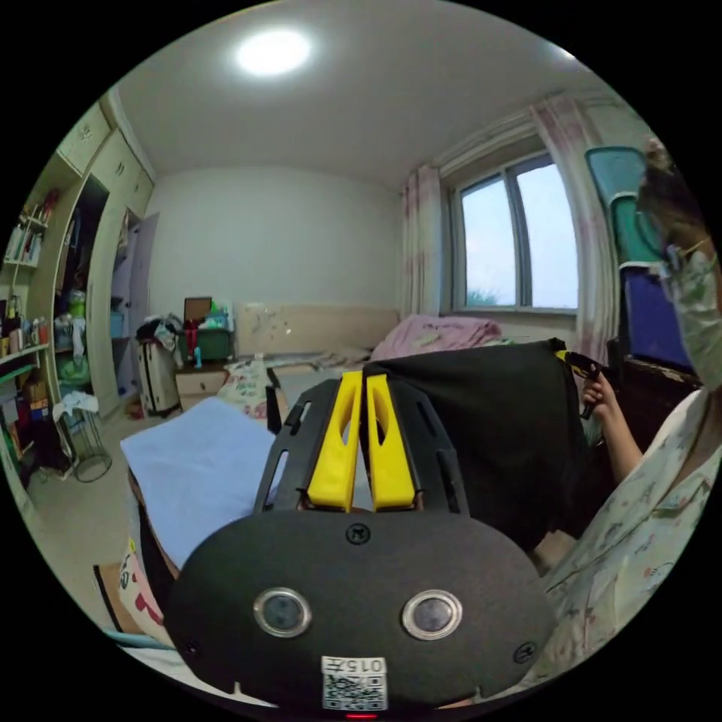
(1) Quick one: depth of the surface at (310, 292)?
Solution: 3148 millimetres
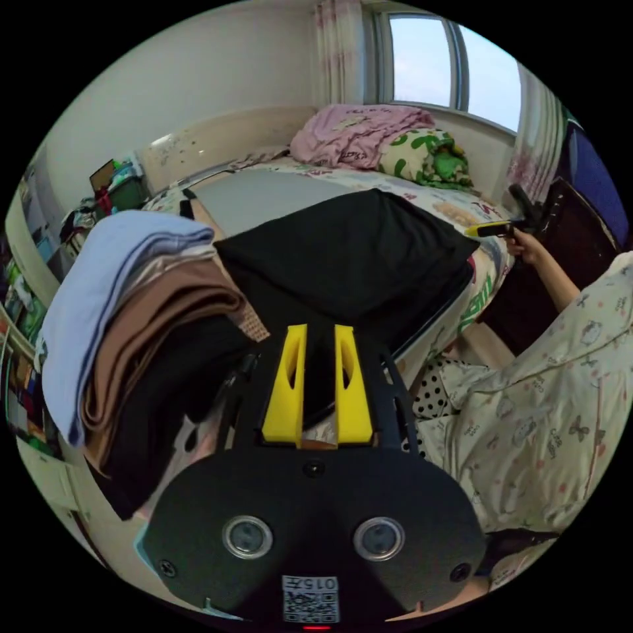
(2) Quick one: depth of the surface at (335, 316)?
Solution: 308 millimetres
